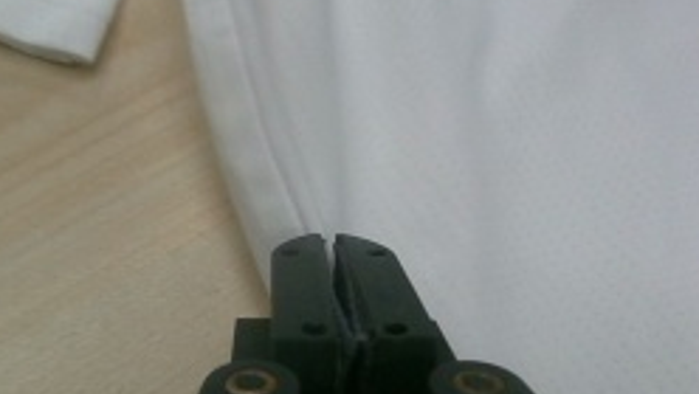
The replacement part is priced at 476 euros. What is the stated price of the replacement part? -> The replacement part is priced at 476 euros.
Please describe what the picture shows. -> A black two-fingered gripper is positioned over the edge of a white cloth garment lying on a pale wood-grain surface.
Depth check: which is nearer the camera, the shirt at pixel (573, 192) or point (128, 215)? Answer in a sentence. -> Point (128, 215) is nearer the lens.
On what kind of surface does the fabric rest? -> On a light wooden surface.
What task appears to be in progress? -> A gripper appears to be handling a piece of white fabric, possibly to fold or straighten it.
